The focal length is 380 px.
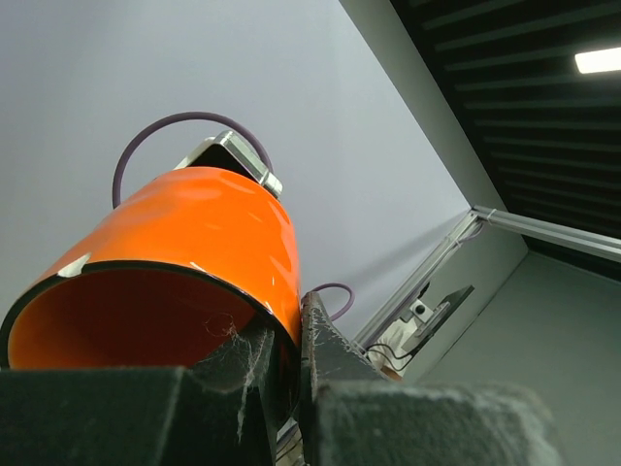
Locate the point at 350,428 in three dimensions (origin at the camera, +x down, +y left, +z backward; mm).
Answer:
(16, -3, -30)

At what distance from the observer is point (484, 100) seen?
2.337 metres

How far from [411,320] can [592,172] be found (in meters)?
1.878

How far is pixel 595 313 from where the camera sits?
2.559 meters

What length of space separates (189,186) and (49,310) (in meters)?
0.055

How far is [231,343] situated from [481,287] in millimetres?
3276

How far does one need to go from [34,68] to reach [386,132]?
64.6 centimetres

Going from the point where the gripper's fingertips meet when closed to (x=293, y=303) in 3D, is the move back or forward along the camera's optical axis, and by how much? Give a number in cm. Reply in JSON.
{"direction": "back", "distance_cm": 3.6}

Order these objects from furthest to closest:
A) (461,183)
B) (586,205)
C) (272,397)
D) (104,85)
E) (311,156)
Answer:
(461,183), (586,205), (311,156), (104,85), (272,397)

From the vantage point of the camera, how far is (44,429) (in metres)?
0.030

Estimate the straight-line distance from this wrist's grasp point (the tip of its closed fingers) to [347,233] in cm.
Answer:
72.1

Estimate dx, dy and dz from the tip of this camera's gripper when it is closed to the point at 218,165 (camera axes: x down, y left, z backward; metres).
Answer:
(-0.070, 0.053, -0.091)

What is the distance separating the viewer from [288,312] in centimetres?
10.6

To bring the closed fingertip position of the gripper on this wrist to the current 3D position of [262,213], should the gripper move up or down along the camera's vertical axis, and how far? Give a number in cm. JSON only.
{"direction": "up", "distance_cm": 3.3}

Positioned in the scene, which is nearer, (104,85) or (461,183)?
(104,85)

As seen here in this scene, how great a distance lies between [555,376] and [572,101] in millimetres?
1702

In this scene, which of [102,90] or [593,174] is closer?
[102,90]

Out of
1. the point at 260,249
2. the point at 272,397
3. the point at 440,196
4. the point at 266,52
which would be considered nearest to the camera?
the point at 272,397

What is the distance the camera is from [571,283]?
110.60 inches

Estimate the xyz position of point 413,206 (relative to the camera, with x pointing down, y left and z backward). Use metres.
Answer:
(-0.072, -0.238, -0.912)

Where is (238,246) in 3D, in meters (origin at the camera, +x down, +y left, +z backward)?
(0.003, 0.022, -0.106)

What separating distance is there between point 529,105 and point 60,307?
2476 mm

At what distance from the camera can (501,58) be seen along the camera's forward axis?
200.4 centimetres

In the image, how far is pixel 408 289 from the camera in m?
0.948

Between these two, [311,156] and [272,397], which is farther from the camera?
[311,156]

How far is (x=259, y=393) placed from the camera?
0.067 m

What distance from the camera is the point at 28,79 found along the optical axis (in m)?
0.587
